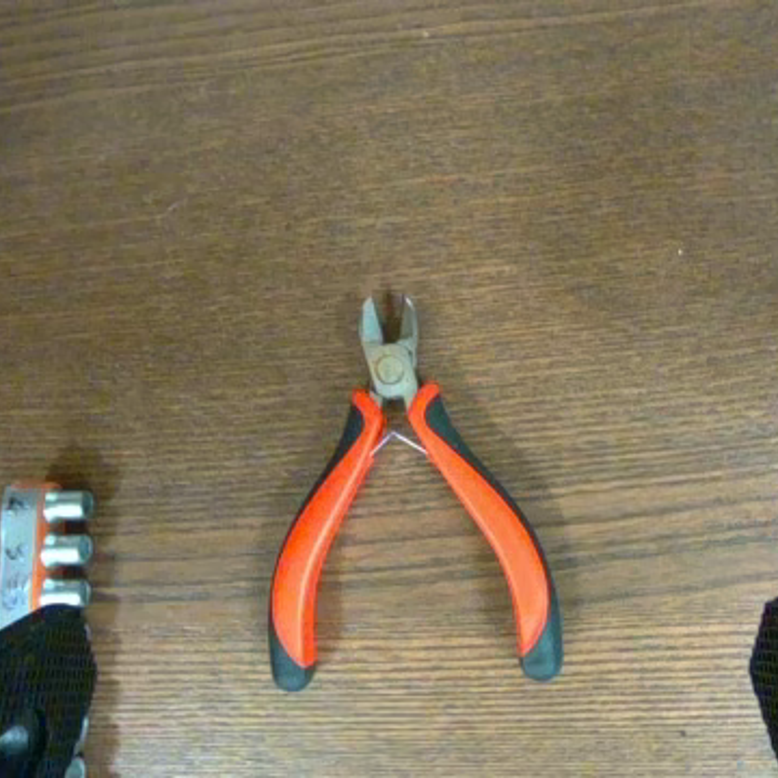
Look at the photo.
Should you shift left or right to be lined up with the metal bit holder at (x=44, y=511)? Left
From the fingertips, how far forward (along the gripper axis) is the handle at (x=500, y=519)? 7.7 cm
Please estimate how far the metal bit holder lies ahead of the gripper tips along its pointing axis. 9.1 cm
